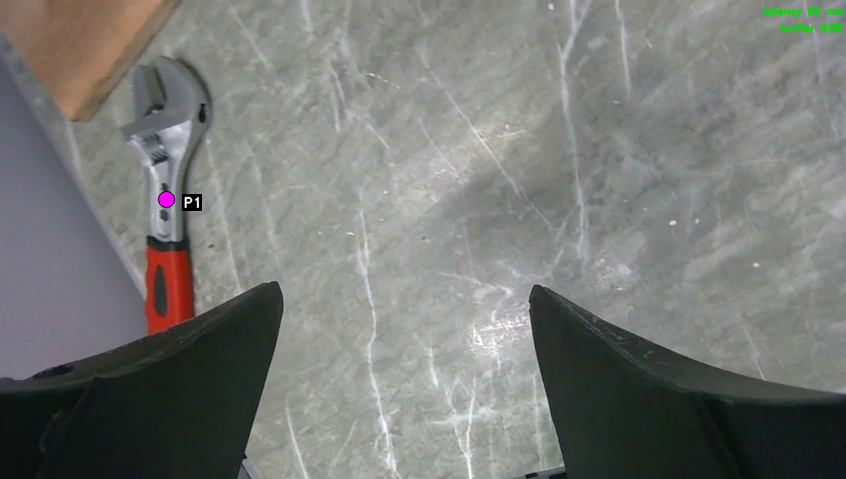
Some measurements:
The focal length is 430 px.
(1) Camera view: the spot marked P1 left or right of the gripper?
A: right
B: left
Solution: B
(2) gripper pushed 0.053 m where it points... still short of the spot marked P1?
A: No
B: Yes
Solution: B
